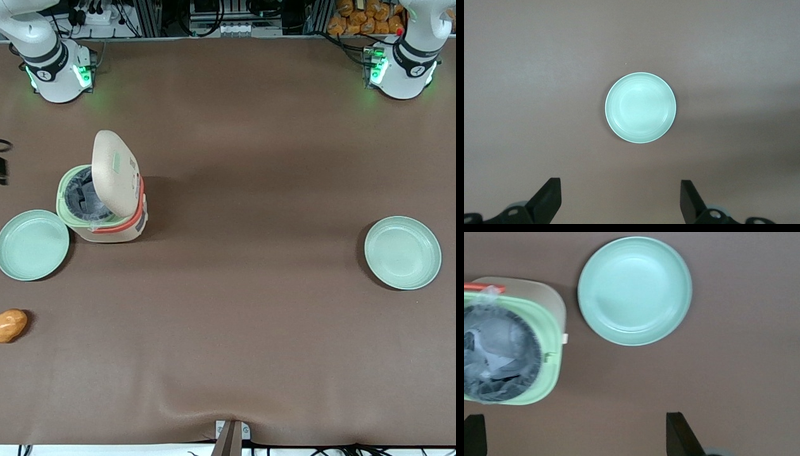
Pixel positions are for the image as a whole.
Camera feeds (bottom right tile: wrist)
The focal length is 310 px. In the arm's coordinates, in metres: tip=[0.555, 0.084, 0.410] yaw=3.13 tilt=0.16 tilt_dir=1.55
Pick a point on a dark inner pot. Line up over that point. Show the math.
Dark inner pot: at (490, 352)
Going straight down, the gripper lands at: (593, 271)
Gap right in the image: about -0.144 m
Gap up in the image: about -0.085 m
Image right, in the arm's axes = (cos(yaw), sin(yaw)) = (cos(3.13), sin(3.13)) = (-1.000, 0.012)
Image up, in the arm's axes = (-sin(yaw), cos(yaw)) = (-0.012, -1.000)
Move = gap right * image right + gap up * image up = -0.144 * (-1.000, 0.012) + (-0.085) * (-0.012, -1.000) = (0.145, 0.083) m
New position = tip + move = (0.555, 0.084) + (0.145, 0.083) = (0.700, 0.167) m
Distance to move = sqrt(0.145^2 + 0.083^2) = 0.167 m
Already lined up (within 0.02 m)? 0.167 >= 0.02, so no
